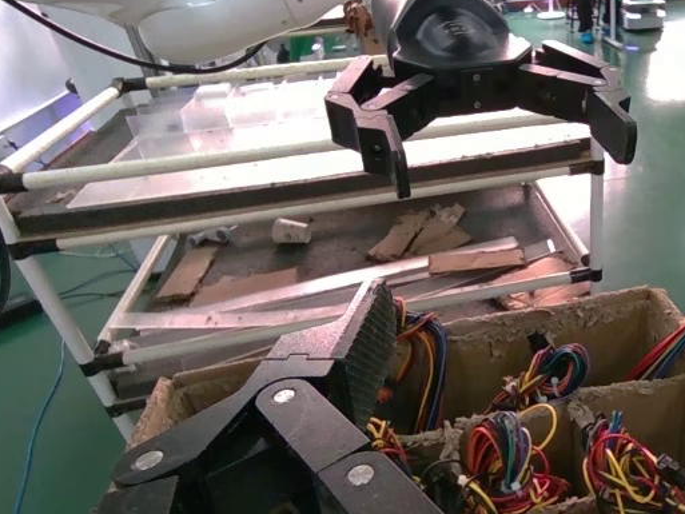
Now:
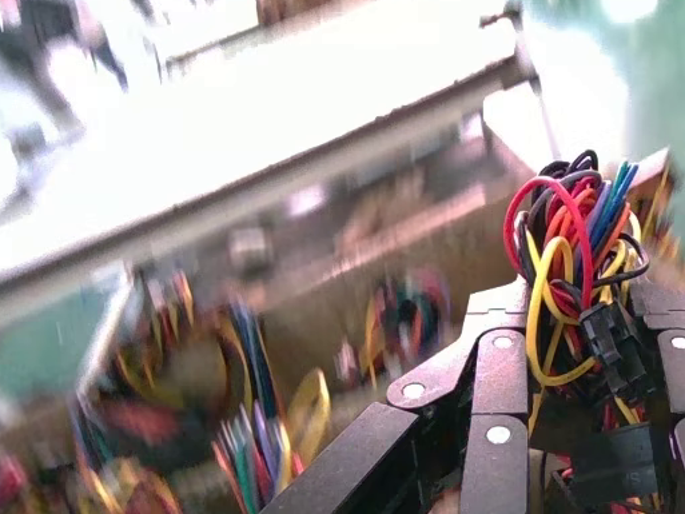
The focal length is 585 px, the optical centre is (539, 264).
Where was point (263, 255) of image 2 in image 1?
[301, 236]
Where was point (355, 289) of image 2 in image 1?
[509, 328]
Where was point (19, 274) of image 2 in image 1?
[123, 209]
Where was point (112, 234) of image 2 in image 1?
[214, 197]
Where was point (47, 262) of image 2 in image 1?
[151, 206]
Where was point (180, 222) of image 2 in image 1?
[273, 202]
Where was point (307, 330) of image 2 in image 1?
[469, 347]
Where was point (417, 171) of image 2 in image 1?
[457, 200]
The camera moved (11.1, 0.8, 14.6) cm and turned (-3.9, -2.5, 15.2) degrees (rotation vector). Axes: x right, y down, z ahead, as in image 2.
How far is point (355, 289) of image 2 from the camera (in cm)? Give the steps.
Match in image 1: (509, 328)
Lens distortion: small
With the camera's turn undone = (509, 328) rotated by (3.9, 2.5, -15.2) degrees = (547, 291)
Parallax in x = 547 - 355 = 192 px
Pixels from centre = 547 - 539 = 8 px
Depth = (focal length · move right - pixels from centre · move ahead) / parallax = (585 · 11.1 - 8 · 14.6) / 192 = (6493.5 - 116.8) / 192 = 6376.7 / 192 = 33.2 cm
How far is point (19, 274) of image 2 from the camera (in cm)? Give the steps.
Match in image 1: (123, 209)
Lens distortion: too large to triangulate
Depth ≈ 87.9 cm
